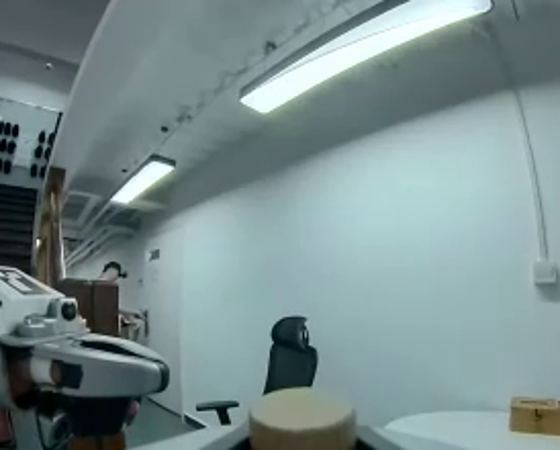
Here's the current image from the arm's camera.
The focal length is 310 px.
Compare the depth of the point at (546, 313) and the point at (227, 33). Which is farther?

the point at (227, 33)

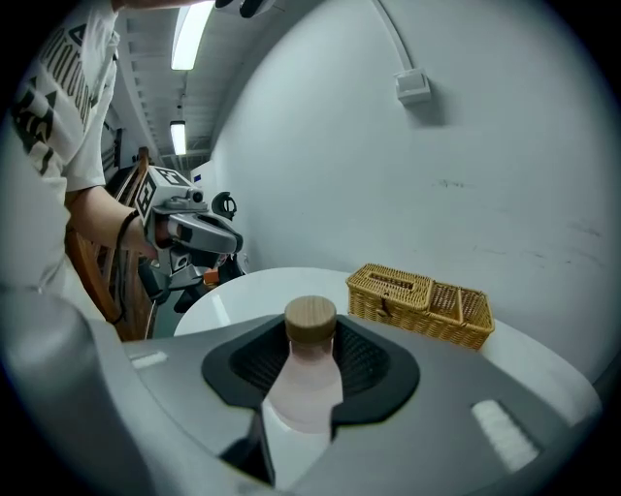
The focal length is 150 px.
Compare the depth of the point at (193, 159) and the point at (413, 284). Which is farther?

the point at (193, 159)

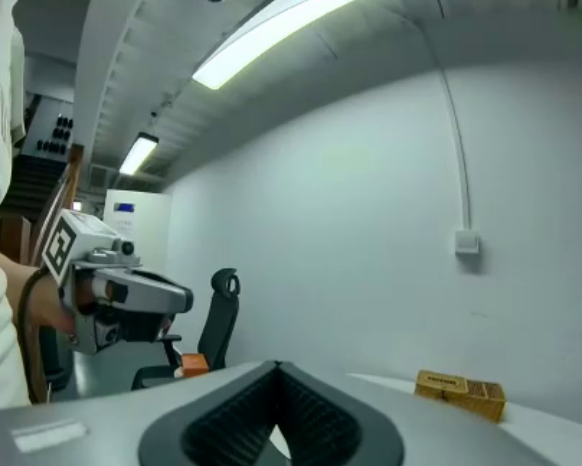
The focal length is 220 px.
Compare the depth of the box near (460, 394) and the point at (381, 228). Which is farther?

the point at (381, 228)

